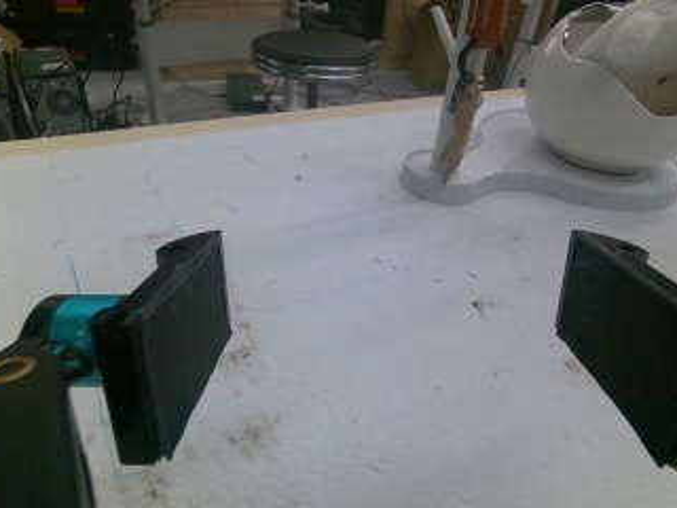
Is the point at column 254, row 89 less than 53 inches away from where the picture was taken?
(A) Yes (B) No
(B) No
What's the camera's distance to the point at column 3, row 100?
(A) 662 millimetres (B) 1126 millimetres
(B) 1126 millimetres
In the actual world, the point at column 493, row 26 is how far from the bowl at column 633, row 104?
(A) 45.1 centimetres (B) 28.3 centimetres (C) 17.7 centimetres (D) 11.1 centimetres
(D) 11.1 centimetres
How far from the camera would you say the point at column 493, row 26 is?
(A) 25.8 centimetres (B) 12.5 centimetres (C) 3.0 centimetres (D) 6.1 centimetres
(A) 25.8 centimetres
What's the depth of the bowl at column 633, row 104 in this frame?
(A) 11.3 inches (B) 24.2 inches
(A) 11.3 inches
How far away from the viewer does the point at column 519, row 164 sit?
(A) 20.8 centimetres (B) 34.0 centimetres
(B) 34.0 centimetres
